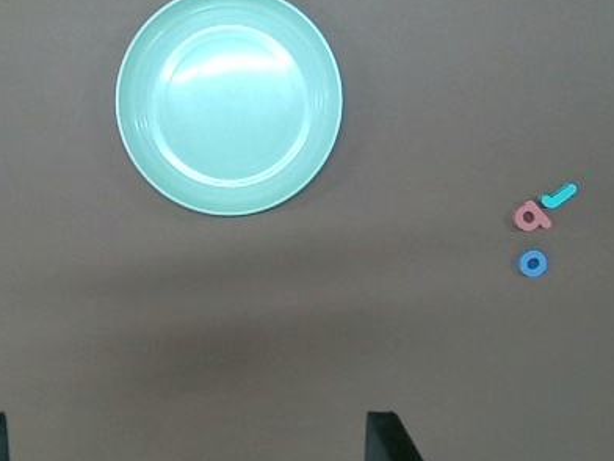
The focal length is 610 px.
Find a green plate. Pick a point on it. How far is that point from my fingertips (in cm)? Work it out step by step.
Where the fingertips would meet: at (189, 426), depth ≈ 16.4 cm
Green plate: at (227, 99), depth ≈ 54.6 cm
Ahead = object depth - fingertip depth = 54.6 - 16.4 = 38.2 cm
Right of the fingertips ≈ 1.1 cm
Down from the fingertips ≈ -15.0 cm
Straight-line distance = √(ahead² + right² + down²) = √(38.2² + 1.1² + (-15.0)²) = 41.1 cm
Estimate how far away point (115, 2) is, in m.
0.543
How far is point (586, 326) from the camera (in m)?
0.569
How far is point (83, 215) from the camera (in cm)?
56.8
